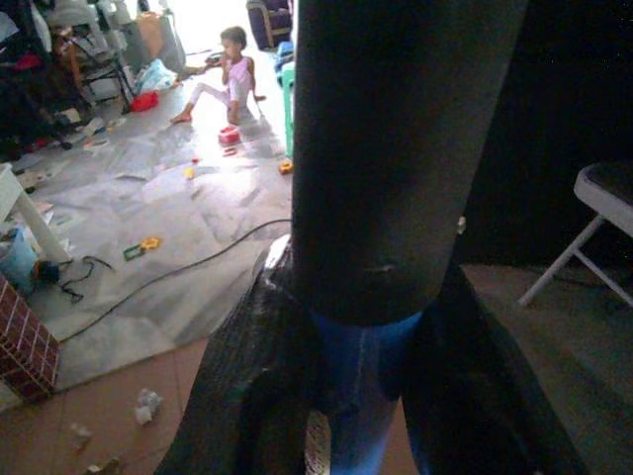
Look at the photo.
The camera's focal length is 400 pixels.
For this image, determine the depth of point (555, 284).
Its depth is about 1.056 meters.
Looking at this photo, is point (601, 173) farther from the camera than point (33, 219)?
no
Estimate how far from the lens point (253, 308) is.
0.067 meters from the camera.
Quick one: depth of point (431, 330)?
Roughly 0.067 meters from the viewpoint.
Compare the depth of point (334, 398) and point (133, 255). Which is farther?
point (133, 255)
